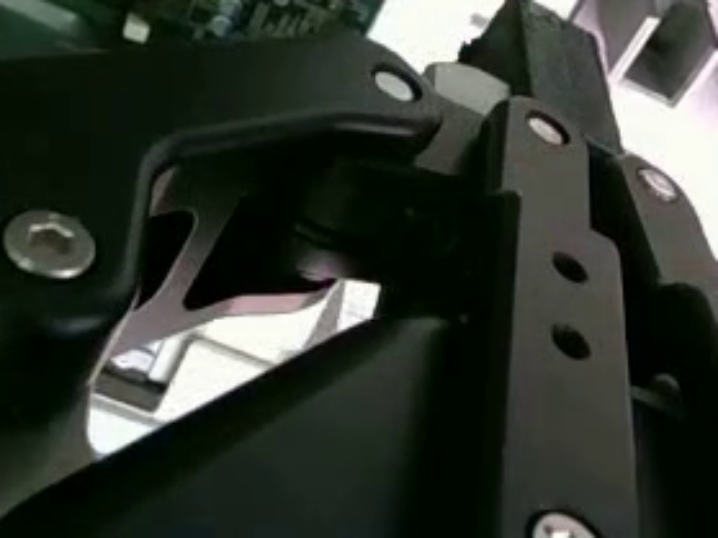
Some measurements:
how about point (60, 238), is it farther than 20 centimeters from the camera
No.
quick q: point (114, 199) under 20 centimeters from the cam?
Yes.
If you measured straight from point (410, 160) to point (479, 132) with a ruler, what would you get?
About 1.4 centimeters apart.
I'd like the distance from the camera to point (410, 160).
11.4 centimeters or so.
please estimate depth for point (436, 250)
That's 11.5 centimeters.
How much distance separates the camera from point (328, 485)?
Around 7.4 centimeters.
